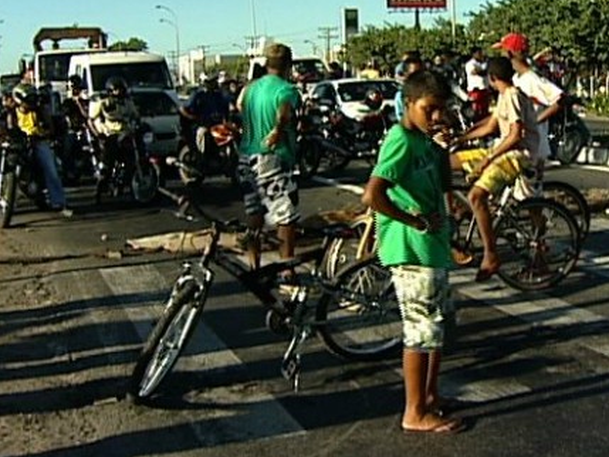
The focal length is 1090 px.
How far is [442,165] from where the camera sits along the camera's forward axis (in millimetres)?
5646

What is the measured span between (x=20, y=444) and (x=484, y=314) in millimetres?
3522

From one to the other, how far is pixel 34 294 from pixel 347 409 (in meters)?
4.21

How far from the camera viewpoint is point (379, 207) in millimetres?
5303

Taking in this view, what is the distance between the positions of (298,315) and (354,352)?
1.92 feet

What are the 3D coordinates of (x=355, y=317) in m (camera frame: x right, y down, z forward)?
(0.31, 0.54, 6.66)

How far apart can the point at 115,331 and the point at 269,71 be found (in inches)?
91.5

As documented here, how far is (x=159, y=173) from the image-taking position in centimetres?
1551

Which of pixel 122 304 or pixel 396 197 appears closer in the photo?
pixel 396 197

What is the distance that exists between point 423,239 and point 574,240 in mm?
3576

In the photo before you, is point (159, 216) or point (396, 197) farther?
point (159, 216)

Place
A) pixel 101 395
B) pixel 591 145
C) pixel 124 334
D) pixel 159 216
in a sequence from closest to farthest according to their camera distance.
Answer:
pixel 101 395 < pixel 124 334 < pixel 159 216 < pixel 591 145

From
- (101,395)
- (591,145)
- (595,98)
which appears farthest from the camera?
(595,98)

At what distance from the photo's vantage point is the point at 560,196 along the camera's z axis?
9.00 meters

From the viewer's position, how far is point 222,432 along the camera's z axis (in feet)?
18.6

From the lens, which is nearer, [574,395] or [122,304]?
[574,395]

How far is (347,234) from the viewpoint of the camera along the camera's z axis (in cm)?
700

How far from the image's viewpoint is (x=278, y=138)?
839 cm

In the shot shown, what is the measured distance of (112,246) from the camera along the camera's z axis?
11.7m

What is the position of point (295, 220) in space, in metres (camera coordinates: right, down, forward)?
(-0.07, -0.06, 8.43)

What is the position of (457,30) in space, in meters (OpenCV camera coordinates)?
(7.80, -10.08, 55.23)

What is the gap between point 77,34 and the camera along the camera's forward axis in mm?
32767

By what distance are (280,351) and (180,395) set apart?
1.01 m
